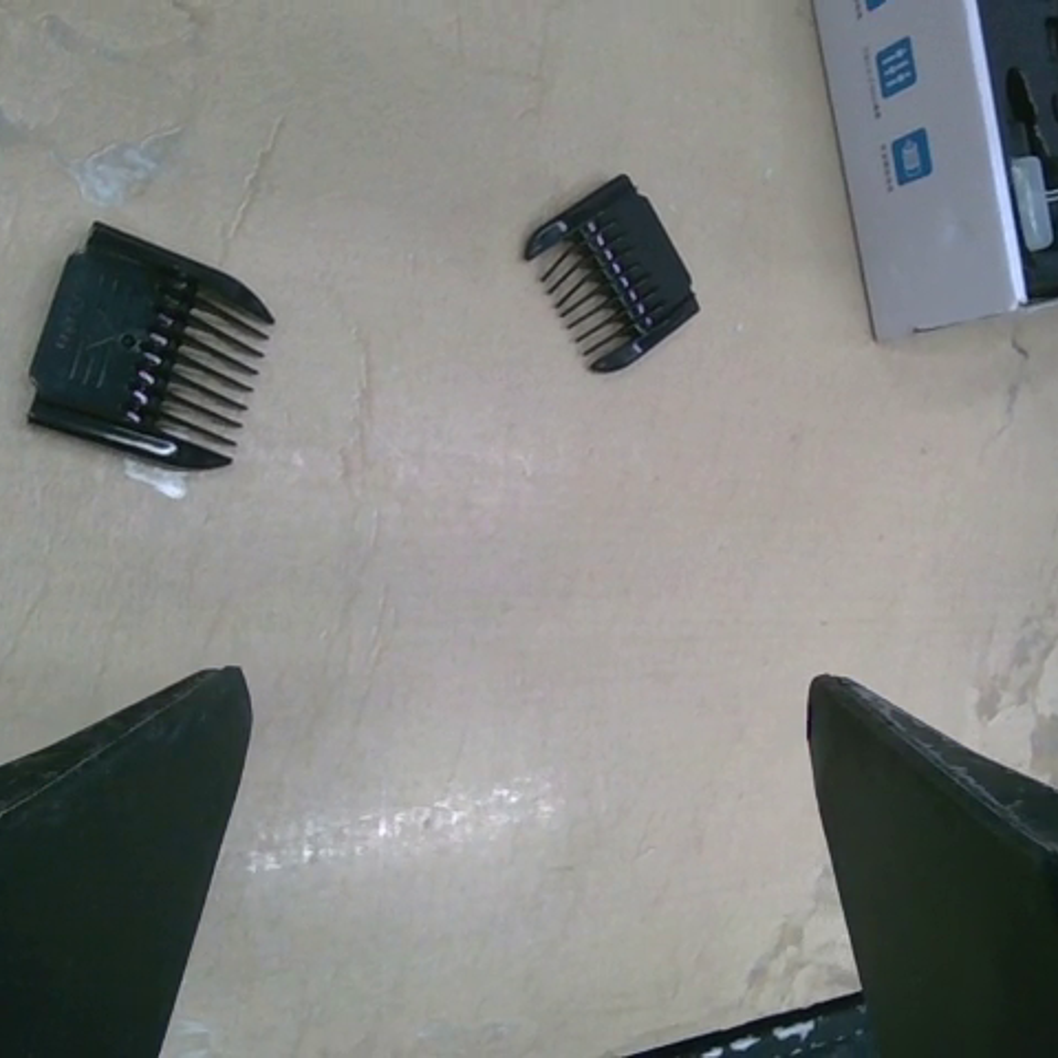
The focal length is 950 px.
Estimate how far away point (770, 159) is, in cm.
33.0
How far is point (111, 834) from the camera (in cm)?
10.2
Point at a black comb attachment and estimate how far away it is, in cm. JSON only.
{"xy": [616, 276], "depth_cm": 28.7}
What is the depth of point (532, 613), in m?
0.28
